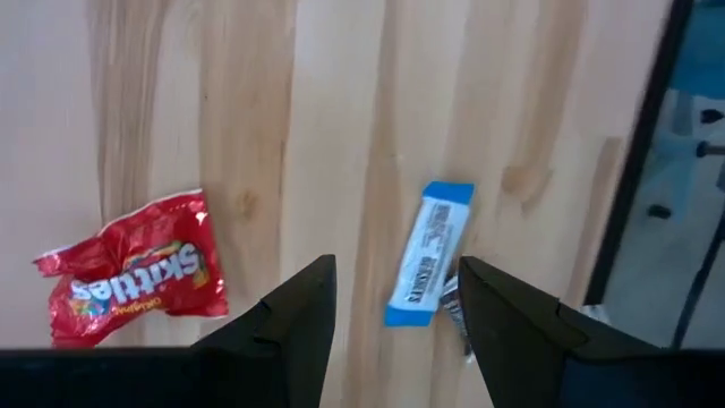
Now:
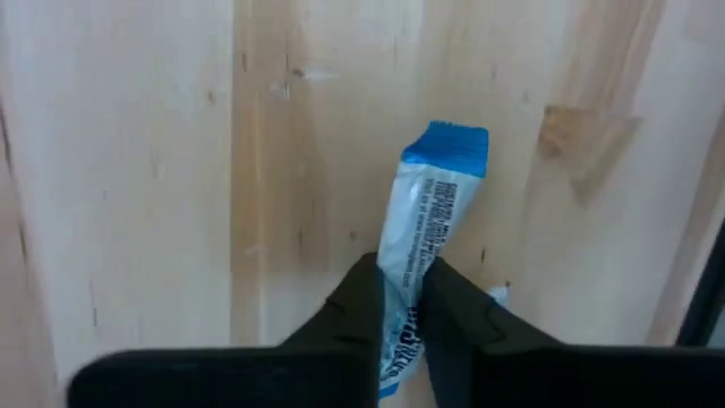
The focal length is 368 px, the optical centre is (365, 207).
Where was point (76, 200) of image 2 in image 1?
[299, 210]
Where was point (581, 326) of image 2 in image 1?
[530, 282]
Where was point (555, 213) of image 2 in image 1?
[512, 218]
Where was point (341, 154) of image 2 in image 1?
[409, 190]
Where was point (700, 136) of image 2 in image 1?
[588, 178]
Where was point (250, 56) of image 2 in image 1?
[375, 149]
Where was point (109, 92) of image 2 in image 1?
[319, 165]
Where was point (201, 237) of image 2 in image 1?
[346, 228]
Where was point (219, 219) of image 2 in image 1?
[355, 219]
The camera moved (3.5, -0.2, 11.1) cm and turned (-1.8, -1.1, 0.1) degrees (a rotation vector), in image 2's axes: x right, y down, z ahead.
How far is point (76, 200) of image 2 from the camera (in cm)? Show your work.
Same point in image 1: (299, 210)
Lens distortion: small
Corrected for the turn = (299, 210) rotated by (1.8, 1.1, -0.1) degrees = (306, 199)
Shift in x = 306 - 76 = 230 px
Pixels from centre = 306 - 365 = -59 px
Depth = (focal length × move right - pixels from centre × move ahead) / shift = (368 × 3.5 - (-59) × 11.1) / 230 = (1288 - (-654.9)) / 230 = 1942.9 / 230 = 8.4 cm
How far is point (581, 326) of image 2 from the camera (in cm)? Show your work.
Same point in image 1: (530, 282)
Lens distortion: small
Corrected for the turn = (530, 282) rotated by (1.8, 1.1, -0.1) degrees = (538, 270)
Shift in y = 270 - 326 = -56 px
Pixels from centre = 270 - 207 = 63 px
Depth = (focal length × move down - pixels from centre × move ahead) / shift = (368 × (-0.2) - 63 × 11.1) / (-56) = (-73.6 - 699.3) / (-56) = -772.9 / (-56) = 13.8 cm
